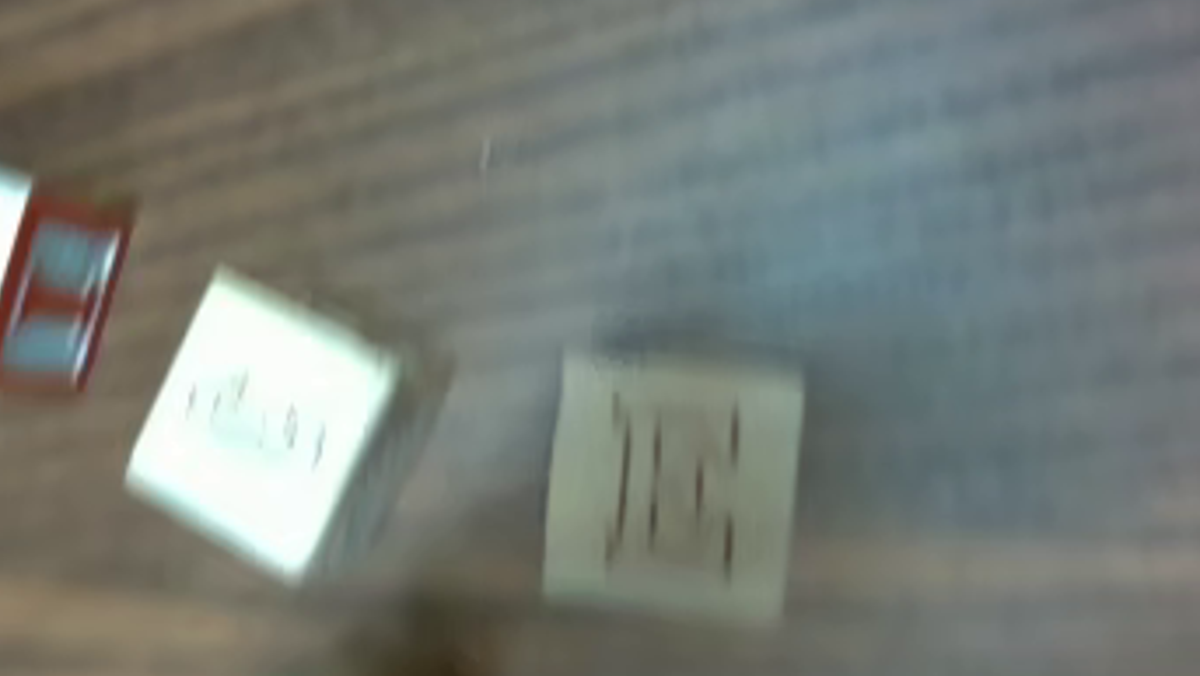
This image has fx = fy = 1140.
Q1. How wide must the gripper open to fit around the pale wooden block near column 676, row 429?
[a] 1.2 inches [b] 2.1 inches
A1. [a] 1.2 inches

Q2. What is the depth value of the pale wooden block near column 676, row 429?
[a] 2.2 inches [b] 5.5 inches [c] 3.5 inches
A2. [b] 5.5 inches

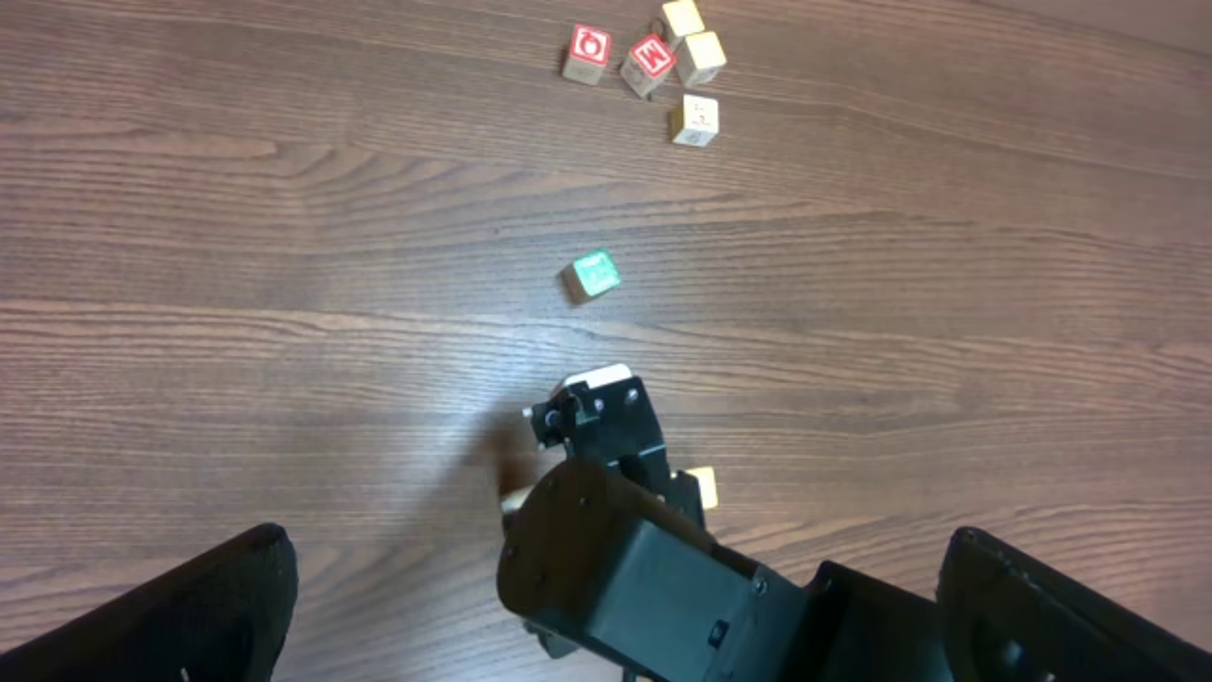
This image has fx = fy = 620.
Q3. What is the depth value of the green block near column 591, row 275?
[a] 18.1 inches [b] 4.0 inches [c] 8.5 inches
A3. [a] 18.1 inches

